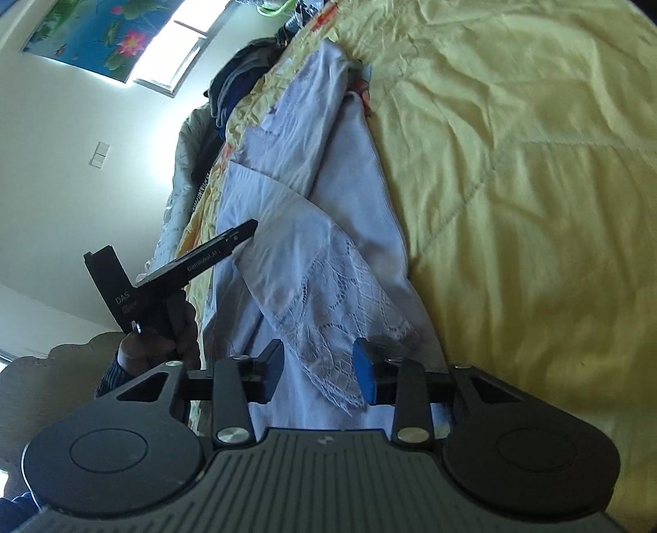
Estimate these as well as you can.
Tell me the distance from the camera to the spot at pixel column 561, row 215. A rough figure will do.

Roughly 0.1m.

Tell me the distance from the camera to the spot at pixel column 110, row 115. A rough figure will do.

Roughly 1.5m.

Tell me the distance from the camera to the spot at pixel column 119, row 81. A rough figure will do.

Roughly 1.4m.

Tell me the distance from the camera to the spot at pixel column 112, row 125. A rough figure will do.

Roughly 1.5m.

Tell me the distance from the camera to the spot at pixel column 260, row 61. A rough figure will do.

Roughly 0.6m.

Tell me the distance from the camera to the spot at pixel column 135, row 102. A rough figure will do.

Roughly 1.6m.

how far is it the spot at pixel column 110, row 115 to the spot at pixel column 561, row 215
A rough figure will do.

Roughly 2.4m.

